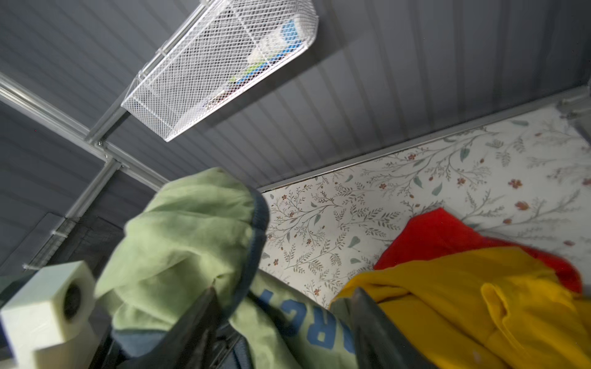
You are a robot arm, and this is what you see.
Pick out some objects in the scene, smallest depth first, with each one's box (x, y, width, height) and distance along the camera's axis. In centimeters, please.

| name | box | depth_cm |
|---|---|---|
| blue and white package | [247, 15, 56, 50] | 29.6 |
| white wire basket | [121, 0, 197, 141] | 36.3 |
| red garment | [374, 208, 208, 85] | 36.7 |

